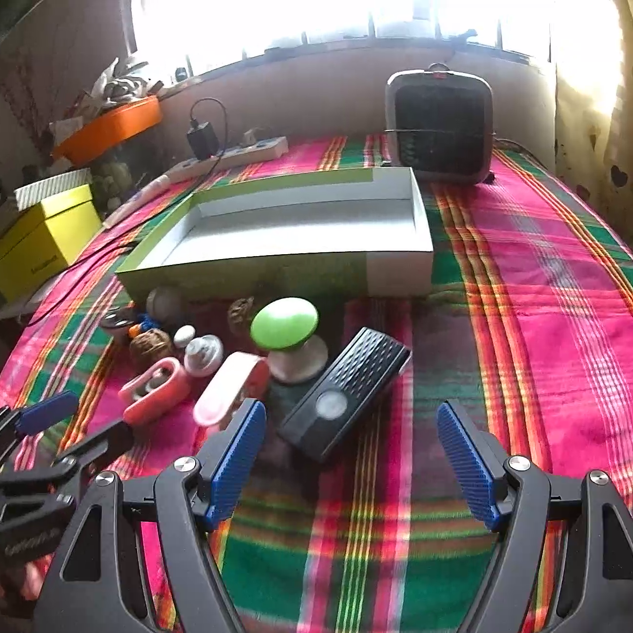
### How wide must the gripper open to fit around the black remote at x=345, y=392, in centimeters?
2.5cm

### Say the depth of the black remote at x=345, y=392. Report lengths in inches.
4.8in

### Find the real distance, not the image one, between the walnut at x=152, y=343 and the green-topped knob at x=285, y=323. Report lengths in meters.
0.087m

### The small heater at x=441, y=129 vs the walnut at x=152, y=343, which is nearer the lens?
The walnut

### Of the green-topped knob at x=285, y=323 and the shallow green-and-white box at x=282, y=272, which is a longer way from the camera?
The shallow green-and-white box

